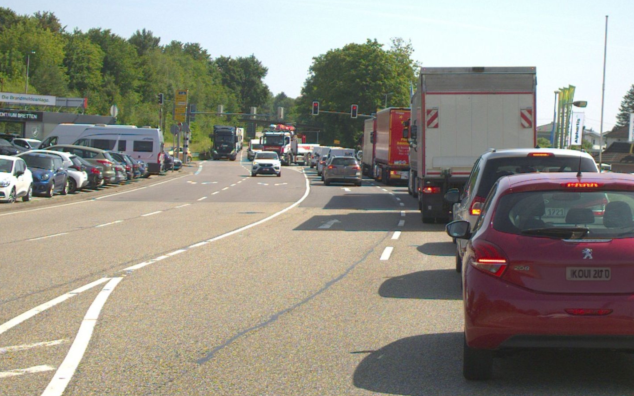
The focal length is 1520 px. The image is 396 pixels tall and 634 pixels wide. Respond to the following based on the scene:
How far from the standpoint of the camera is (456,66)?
34357mm

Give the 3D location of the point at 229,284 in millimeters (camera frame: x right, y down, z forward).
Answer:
(-1082, 1065, 18923)

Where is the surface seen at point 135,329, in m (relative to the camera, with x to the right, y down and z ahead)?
(-1.66, 1.19, 13.92)

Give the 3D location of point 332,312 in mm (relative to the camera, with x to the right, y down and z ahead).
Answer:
(164, 1174, 15661)

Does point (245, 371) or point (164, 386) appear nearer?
point (164, 386)

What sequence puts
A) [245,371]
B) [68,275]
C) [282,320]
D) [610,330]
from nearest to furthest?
1. [610,330]
2. [245,371]
3. [282,320]
4. [68,275]

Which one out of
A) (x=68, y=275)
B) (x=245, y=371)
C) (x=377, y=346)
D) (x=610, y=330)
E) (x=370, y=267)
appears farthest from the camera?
(x=370, y=267)

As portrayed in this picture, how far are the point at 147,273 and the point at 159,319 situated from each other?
17.7ft

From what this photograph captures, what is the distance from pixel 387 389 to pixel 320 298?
6.85 meters

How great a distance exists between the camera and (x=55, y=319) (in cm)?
1479

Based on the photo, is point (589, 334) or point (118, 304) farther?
point (118, 304)

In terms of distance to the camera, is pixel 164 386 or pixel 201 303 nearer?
pixel 164 386

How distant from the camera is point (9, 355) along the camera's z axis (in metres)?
12.0

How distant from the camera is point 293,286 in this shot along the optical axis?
18679 millimetres

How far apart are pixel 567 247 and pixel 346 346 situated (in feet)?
10.3

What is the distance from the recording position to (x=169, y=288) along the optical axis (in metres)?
18.1

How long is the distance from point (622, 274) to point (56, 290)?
30.0 feet

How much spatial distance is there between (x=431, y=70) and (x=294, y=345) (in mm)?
22099

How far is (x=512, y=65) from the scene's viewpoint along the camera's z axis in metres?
34.3

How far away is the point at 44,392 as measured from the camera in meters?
10.2

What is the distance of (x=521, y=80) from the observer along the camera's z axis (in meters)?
34.3

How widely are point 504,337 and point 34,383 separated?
10.6 ft

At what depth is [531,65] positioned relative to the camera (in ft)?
112
